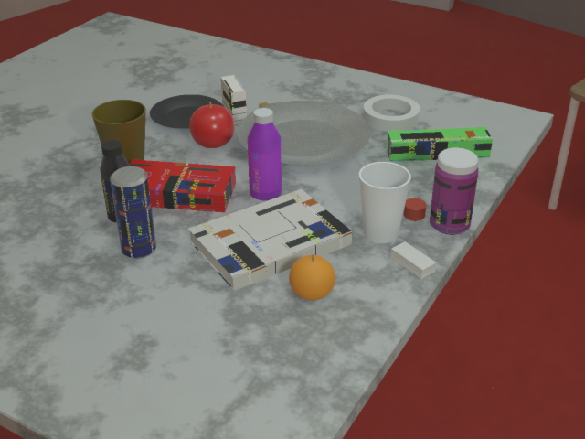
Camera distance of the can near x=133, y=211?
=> around 1.17m
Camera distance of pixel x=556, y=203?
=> around 2.87m
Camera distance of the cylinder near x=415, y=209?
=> around 1.28m
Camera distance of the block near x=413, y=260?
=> around 1.18m
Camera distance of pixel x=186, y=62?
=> around 1.80m
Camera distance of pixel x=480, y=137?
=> around 1.44m
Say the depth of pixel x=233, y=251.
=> around 1.19m
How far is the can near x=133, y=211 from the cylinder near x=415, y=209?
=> around 0.44m
